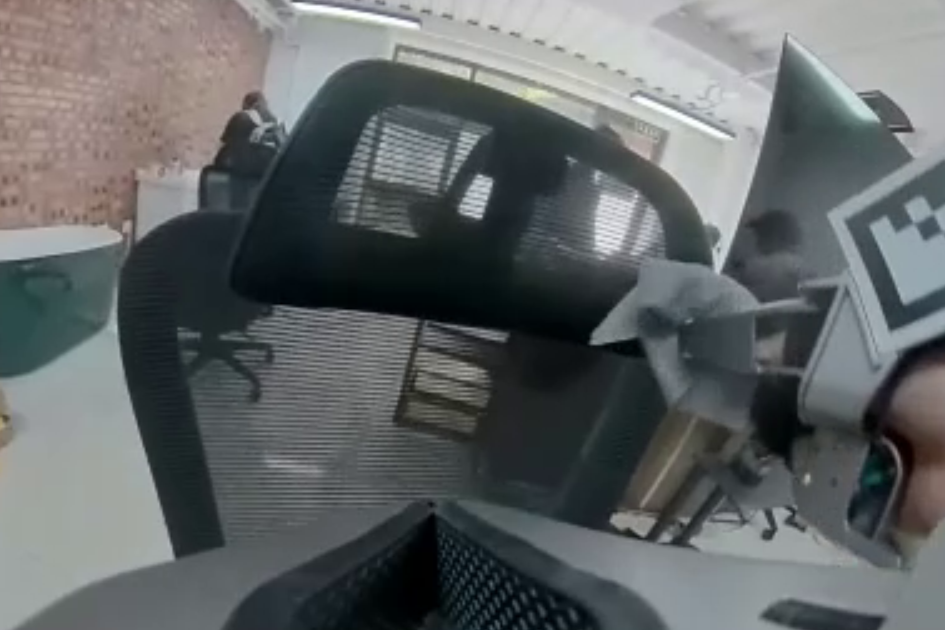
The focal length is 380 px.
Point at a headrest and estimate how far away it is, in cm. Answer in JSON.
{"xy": [418, 193], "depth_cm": 21.1}
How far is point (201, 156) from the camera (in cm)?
281.4
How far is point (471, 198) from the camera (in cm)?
22.3
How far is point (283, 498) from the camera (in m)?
0.26
